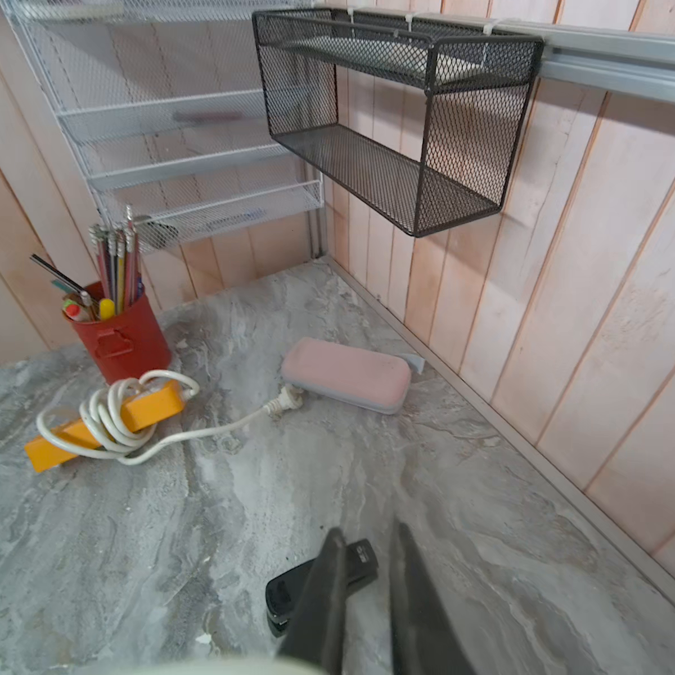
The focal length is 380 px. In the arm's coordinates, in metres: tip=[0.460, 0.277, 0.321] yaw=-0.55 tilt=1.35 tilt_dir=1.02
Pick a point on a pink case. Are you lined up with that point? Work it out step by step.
Pink case: pixel (365, 378)
Going straight down, the gripper lands: below the picture
Offset right in the picture: about -0.010 m
Offset up in the picture: about 0.308 m
Picture right, in the arm's axes = (cos(yaw), sin(yaw)) = (cos(-0.55), sin(-0.55)) = (0.853, -0.523)
Picture up, in the arm's axes = (-sin(yaw), cos(yaw)) = (0.523, 0.853)
Move = offset right * picture right + offset up * picture up = -0.010 * (0.853, -0.523) + 0.308 * (0.523, 0.853) = (0.153, 0.268) m
New position = tip + move = (0.460, 0.277) + (0.153, 0.268) = (0.613, 0.545) m
Distance to move = sqrt(0.153^2 + 0.268^2) = 0.309 m
Lined up (within 0.02 m)? 0.309 >= 0.02, so no
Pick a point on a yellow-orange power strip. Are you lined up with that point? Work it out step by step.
Yellow-orange power strip: pixel (151, 406)
Going straight down, the gripper lands: below the picture
Offset right in the picture: about -0.254 m
Offset up in the picture: about 0.243 m
Picture right, in the arm's axes = (cos(yaw), sin(yaw)) = (cos(-0.55), sin(-0.55)) = (0.853, -0.523)
Picture up, in the arm's axes = (-sin(yaw), cos(yaw)) = (0.523, 0.853)
Move = offset right * picture right + offset up * picture up = -0.254 * (0.853, -0.523) + 0.243 * (0.523, 0.853) = (-0.090, 0.340) m
New position = tip + move = (0.460, 0.277) + (-0.090, 0.340) = (0.370, 0.617) m
Distance to move = sqrt((-0.090)^2 + 0.340^2) = 0.352 m
Lined up (within 0.02 m)? 0.352 >= 0.02, so no
